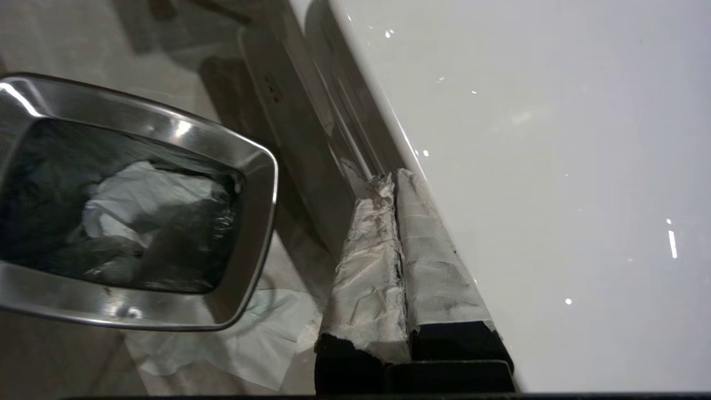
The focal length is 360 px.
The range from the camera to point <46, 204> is 334mm.
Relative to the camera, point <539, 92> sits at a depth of 233mm.
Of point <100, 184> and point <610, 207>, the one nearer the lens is point <610, 207>.
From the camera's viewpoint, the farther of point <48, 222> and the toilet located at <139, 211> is the toilet located at <139, 211>.
